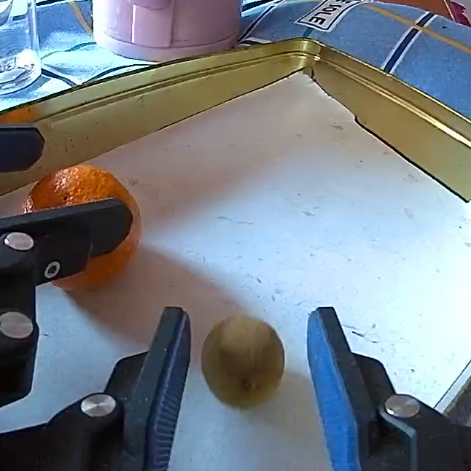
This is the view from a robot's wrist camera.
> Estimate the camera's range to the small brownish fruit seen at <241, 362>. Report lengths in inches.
4.9
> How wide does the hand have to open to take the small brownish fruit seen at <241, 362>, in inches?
1.0
